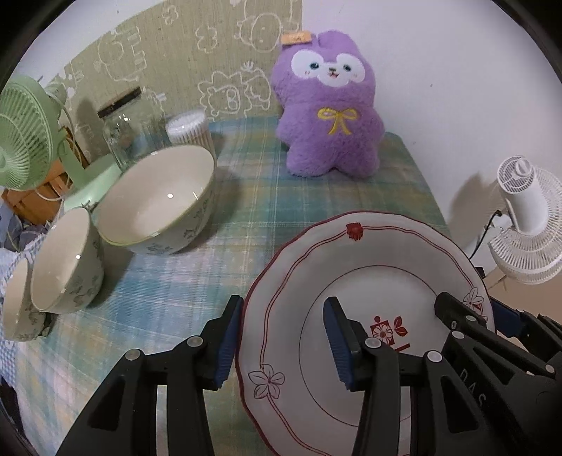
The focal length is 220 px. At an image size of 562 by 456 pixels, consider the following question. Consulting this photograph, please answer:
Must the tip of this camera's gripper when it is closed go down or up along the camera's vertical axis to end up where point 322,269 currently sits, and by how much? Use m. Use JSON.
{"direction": "up", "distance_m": 0.019}

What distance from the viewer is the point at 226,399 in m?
0.13

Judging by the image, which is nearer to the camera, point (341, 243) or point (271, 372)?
point (271, 372)

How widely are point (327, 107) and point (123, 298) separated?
0.971 ft

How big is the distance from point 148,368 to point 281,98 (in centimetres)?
28.7

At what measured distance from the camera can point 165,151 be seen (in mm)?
189

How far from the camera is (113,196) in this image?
0.16 metres

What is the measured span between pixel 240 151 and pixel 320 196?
0.14m

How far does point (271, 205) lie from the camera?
22.7cm

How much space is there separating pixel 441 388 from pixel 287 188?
0.23 m

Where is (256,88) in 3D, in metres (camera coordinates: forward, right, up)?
(0.281, -0.043, 0.253)

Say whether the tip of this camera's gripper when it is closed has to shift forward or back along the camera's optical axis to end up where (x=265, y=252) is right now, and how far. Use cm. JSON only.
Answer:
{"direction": "forward", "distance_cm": 6.7}

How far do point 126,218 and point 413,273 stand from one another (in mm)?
260

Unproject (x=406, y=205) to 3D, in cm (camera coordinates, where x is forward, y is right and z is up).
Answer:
(22.2, 14.6, 4.7)

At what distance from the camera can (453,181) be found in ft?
1.31

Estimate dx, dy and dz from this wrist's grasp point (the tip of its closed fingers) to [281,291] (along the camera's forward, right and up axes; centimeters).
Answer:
(-1.3, -0.1, 0.9)

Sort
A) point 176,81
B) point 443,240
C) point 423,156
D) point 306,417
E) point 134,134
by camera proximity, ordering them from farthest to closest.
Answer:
point 423,156
point 176,81
point 134,134
point 443,240
point 306,417

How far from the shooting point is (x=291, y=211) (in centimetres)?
22.2

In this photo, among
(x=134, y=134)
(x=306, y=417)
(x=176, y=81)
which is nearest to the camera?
(x=306, y=417)

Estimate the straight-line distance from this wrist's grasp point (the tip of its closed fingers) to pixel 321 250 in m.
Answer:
0.04

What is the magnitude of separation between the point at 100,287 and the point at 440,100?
0.59 metres

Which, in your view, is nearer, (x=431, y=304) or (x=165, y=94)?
(x=431, y=304)

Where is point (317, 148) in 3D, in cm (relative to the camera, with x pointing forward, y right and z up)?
(21.8, 3.8, 10.5)

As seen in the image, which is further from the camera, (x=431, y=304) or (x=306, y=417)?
(x=431, y=304)

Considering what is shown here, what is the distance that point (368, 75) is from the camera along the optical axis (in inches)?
7.46

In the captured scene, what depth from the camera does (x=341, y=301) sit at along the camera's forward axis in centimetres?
13.5

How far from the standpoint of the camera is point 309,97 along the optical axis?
0.637 feet
